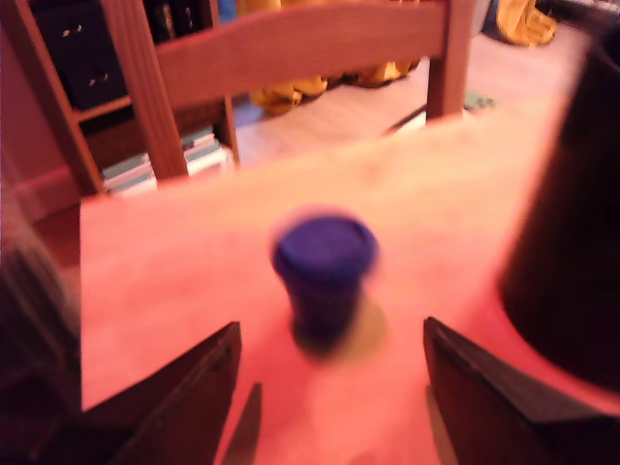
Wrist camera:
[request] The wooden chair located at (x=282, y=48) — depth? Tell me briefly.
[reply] 38 cm or so.
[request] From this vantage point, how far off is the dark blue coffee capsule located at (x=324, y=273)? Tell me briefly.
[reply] Looks like 13 cm.
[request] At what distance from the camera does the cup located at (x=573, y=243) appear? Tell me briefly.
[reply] It's about 13 cm away.
